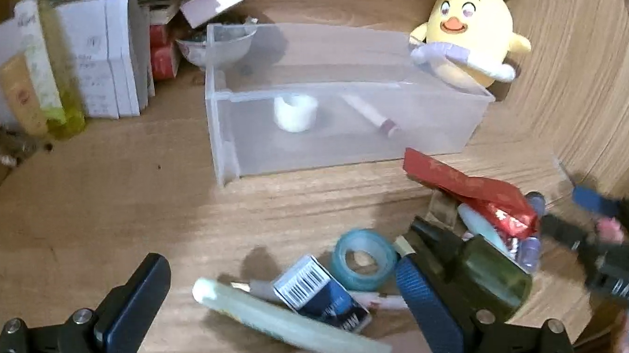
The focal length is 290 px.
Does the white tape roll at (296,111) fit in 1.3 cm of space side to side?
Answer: no
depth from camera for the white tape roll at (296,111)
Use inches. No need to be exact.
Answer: 7
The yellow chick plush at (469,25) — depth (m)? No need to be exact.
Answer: 0.30
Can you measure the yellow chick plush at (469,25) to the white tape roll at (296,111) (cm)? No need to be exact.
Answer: 33
